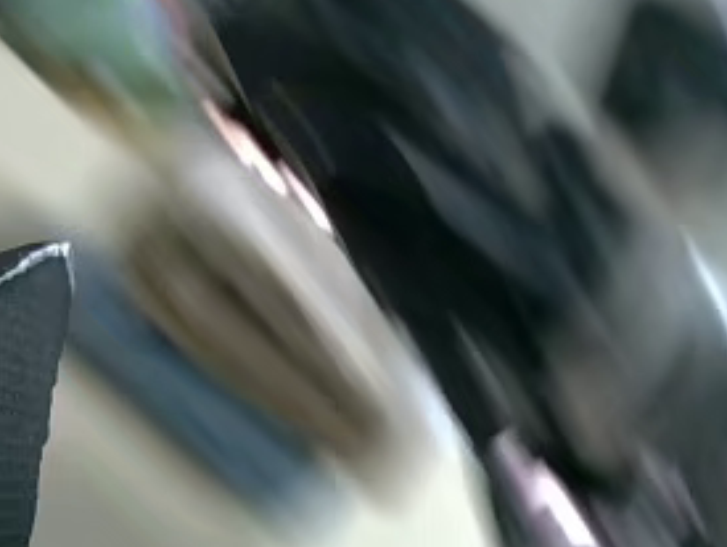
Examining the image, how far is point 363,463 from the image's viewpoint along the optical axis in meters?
0.432

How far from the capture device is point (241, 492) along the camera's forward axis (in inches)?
16.31

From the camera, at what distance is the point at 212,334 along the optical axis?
0.407 m

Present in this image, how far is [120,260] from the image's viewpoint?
0.397 meters

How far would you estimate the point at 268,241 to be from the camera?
1.361 ft

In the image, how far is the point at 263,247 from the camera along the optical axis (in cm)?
40.6

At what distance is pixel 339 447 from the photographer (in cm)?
42.6

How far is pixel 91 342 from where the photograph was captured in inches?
16.11
